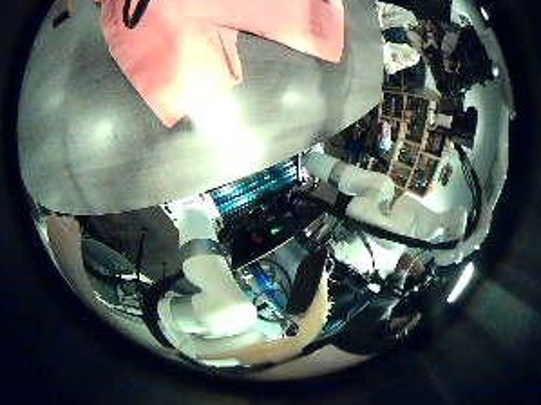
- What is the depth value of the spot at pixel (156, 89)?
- About 10.6 cm.
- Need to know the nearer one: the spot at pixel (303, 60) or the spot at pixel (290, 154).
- That would be the spot at pixel (303, 60).
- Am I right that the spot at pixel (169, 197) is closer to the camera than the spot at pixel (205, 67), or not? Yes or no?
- No.
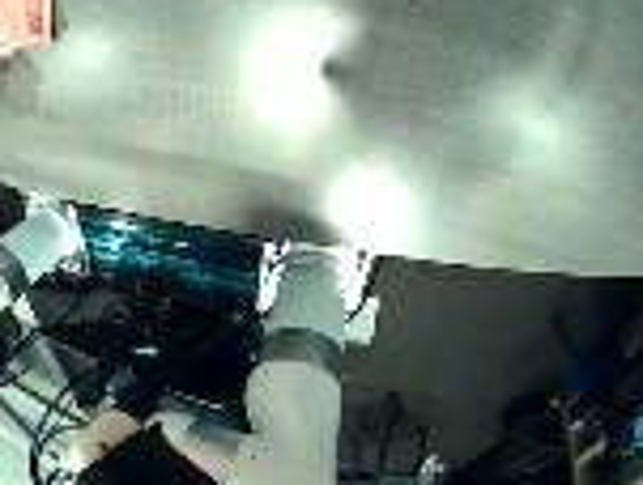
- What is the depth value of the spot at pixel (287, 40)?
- About 21.9 cm.
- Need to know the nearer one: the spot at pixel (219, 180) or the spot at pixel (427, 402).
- That would be the spot at pixel (219, 180).
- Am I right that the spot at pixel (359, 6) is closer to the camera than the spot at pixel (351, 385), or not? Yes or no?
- Yes.
